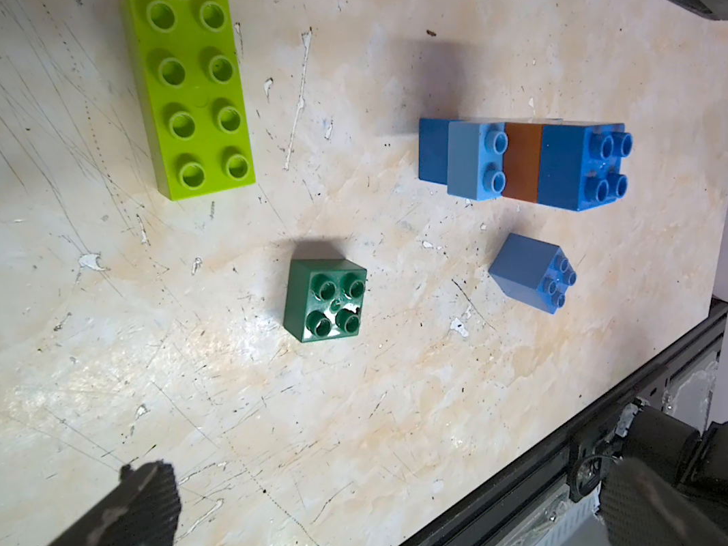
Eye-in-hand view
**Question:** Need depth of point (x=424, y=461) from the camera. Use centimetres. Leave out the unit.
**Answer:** 31.6

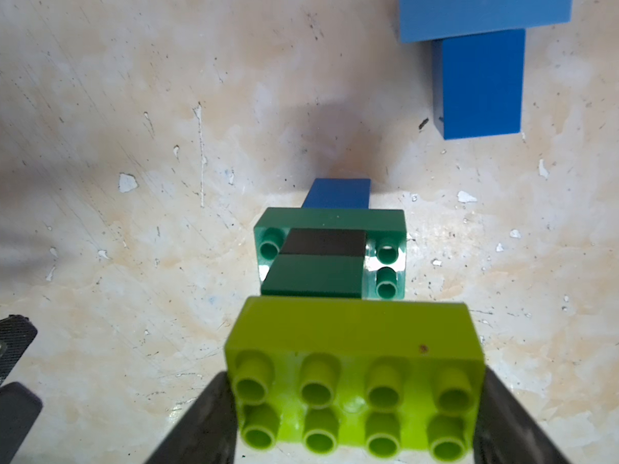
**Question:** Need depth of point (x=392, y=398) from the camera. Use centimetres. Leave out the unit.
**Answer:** 8.6

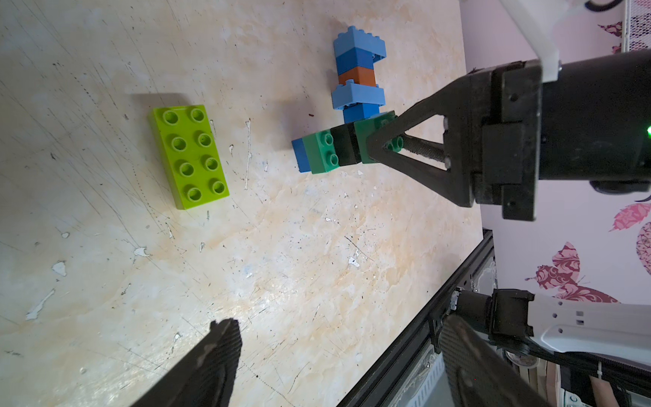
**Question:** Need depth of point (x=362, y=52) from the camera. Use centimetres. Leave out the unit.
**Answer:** 27.9

